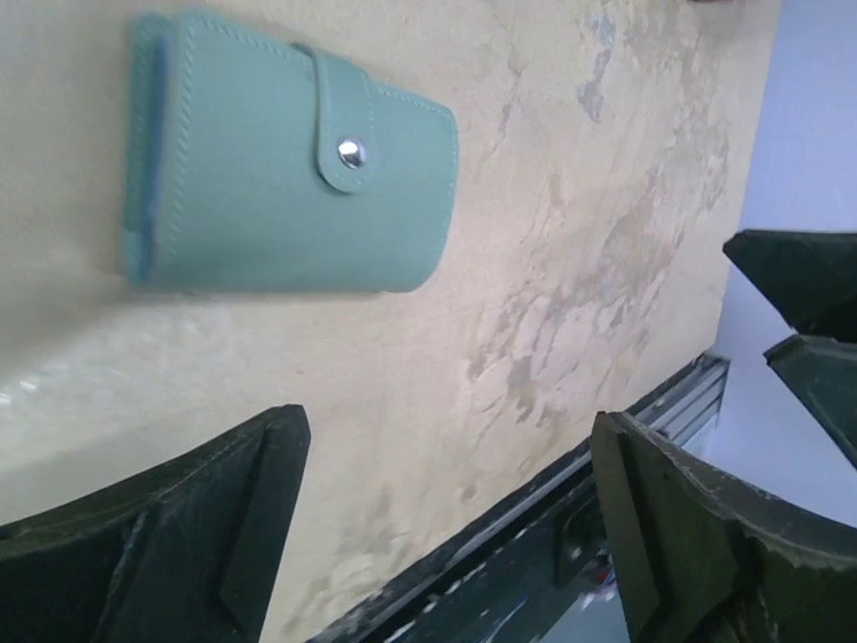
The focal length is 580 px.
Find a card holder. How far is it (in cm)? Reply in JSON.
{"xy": [293, 160], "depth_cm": 16.7}
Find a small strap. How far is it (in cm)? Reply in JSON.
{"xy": [346, 121], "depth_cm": 17.6}
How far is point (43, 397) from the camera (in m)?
0.157
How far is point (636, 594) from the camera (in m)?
0.111
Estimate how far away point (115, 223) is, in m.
0.160
